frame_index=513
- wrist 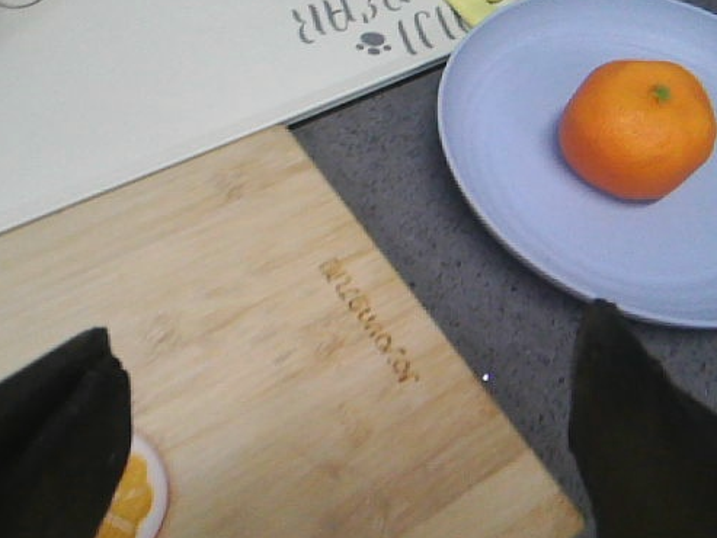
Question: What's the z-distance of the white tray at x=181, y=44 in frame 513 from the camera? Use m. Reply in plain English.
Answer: Maybe 0.405 metres.

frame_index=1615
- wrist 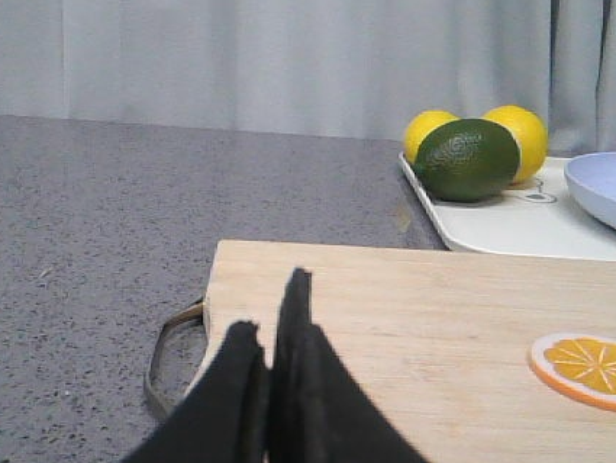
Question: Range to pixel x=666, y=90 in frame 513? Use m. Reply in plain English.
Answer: I'd say 0.338 metres.

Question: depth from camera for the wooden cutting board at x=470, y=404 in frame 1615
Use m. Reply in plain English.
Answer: Depth: 0.277 metres.

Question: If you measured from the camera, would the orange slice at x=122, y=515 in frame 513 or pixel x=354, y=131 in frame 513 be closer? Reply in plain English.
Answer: The orange slice at x=122, y=515 in frame 513, it seems.

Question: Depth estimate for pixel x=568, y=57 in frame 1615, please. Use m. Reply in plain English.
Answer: The camera is 0.753 metres from pixel x=568, y=57 in frame 1615.

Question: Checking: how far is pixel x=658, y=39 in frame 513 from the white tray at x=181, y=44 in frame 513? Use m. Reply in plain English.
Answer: Best guess: 0.283 metres.

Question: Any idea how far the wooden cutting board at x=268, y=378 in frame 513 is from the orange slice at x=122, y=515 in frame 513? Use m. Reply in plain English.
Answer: My estimate is 0.073 metres.

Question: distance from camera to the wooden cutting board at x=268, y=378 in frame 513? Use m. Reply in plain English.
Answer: Somewhere near 0.301 metres.

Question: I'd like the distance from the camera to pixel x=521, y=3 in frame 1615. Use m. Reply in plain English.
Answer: That's 0.726 metres.

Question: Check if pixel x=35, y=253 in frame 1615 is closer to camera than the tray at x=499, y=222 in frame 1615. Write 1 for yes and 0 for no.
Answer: 1

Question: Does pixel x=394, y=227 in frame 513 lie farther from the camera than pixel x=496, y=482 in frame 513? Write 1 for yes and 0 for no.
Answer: 1

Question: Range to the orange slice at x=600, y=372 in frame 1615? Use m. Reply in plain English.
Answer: Looks like 0.302 metres.

